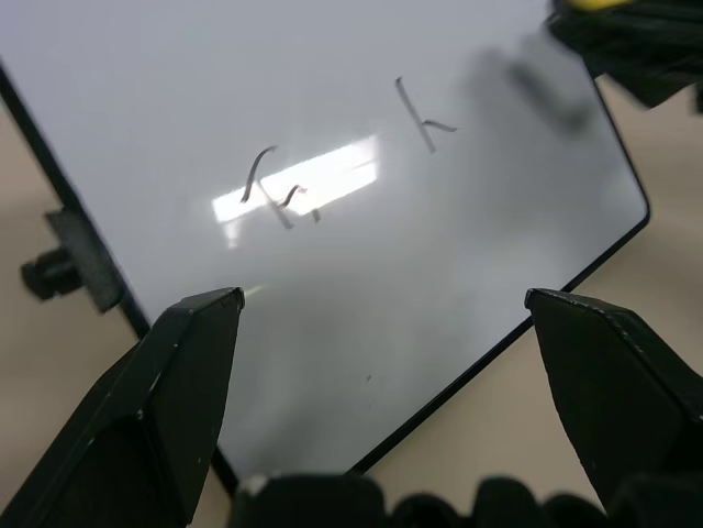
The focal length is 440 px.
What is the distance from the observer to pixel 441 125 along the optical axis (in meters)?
0.197

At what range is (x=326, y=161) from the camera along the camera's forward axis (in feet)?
0.562

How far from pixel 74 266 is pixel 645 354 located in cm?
13.2

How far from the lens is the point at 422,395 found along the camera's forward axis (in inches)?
6.72

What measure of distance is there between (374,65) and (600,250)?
15.2cm

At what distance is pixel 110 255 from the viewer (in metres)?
0.128

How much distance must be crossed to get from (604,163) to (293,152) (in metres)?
0.180

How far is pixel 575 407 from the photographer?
0.083 m

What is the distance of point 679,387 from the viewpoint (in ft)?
0.201

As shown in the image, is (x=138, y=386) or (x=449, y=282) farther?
(x=449, y=282)

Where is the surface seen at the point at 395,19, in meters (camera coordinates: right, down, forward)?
(0.020, -0.112, 0.194)

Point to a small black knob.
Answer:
(48, 273)

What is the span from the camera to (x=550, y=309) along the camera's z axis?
95 mm

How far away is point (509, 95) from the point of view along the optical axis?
0.216 meters

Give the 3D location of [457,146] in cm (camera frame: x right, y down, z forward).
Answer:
(4.9, -5.5, 20.0)

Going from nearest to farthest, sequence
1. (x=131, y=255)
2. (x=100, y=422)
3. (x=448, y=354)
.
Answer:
1. (x=100, y=422)
2. (x=131, y=255)
3. (x=448, y=354)

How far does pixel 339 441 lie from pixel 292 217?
0.083 metres

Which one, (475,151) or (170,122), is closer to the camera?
(170,122)
